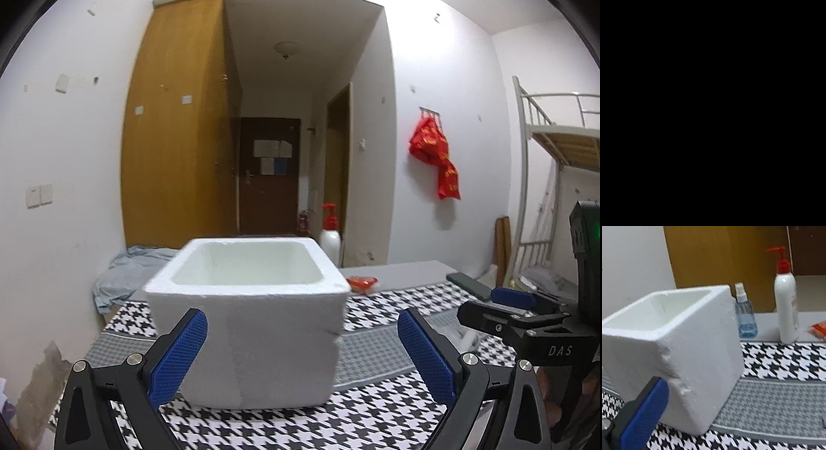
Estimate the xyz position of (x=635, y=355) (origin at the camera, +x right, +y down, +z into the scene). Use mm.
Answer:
(-92, 22, 235)

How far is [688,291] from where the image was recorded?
13.90 inches

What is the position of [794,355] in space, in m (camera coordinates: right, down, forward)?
(0.153, 0.036, 0.385)

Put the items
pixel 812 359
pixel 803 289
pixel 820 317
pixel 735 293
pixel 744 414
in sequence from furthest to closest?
pixel 803 289 > pixel 735 293 > pixel 820 317 > pixel 812 359 > pixel 744 414

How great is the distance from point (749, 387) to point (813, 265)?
3.72 m

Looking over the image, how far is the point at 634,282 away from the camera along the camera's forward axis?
1.39 metres

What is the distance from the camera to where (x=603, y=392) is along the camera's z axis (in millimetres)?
426

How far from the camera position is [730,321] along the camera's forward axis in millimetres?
330

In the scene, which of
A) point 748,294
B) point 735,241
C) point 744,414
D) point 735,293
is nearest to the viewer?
point 744,414

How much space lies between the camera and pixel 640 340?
214 mm

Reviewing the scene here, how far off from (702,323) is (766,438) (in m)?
0.17

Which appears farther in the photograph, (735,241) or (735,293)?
(735,293)

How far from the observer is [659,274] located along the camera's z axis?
160.4 cm

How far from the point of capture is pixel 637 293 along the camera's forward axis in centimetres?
142.7

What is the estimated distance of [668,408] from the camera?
10.55 inches

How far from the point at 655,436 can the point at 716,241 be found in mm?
1413

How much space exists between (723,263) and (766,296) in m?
0.85

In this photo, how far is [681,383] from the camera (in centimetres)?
23.3

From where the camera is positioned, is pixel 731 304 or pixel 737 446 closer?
pixel 737 446

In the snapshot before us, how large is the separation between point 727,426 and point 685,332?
148 millimetres

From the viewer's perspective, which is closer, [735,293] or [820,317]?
[820,317]

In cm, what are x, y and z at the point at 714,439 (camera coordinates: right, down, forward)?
(-0.4, 14.0, 26.7)

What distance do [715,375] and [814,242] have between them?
147.36 inches
